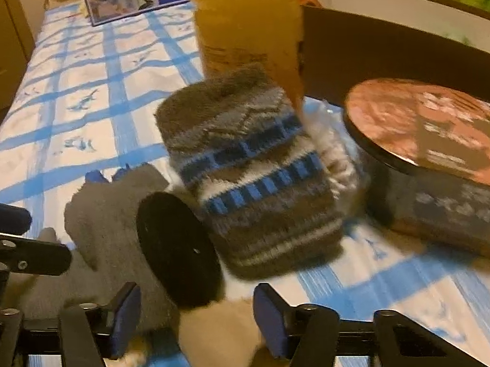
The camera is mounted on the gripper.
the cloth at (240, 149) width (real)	3.4 inches.
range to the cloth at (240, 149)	8.9 inches.
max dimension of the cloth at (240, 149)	5.5 inches.
